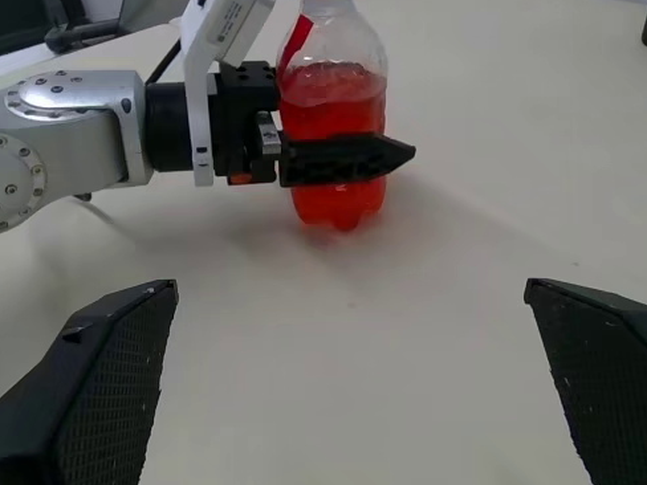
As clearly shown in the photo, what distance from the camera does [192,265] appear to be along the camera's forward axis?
1.051 ft

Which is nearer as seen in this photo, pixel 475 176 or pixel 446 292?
pixel 446 292

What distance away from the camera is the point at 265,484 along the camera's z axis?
0.708 ft

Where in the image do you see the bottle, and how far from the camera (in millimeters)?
[332, 98], 269 millimeters

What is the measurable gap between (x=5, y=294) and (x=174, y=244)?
0.107 meters

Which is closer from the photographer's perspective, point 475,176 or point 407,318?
point 407,318

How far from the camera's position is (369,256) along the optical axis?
0.314 meters

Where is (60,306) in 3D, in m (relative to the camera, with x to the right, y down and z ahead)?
(-0.156, 0.038, 0.304)

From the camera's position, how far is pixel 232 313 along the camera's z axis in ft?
0.949

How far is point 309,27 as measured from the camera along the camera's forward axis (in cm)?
26.1

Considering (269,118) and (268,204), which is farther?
(268,204)

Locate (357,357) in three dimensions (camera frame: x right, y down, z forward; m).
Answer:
(0.016, 0.057, 0.261)

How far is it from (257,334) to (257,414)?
47mm

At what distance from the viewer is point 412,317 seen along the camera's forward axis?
0.277m

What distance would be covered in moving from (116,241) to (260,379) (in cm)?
15.4

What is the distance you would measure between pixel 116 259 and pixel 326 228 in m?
0.136

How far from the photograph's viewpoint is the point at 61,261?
13.09 inches

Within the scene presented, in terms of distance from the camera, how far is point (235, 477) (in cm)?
21.9
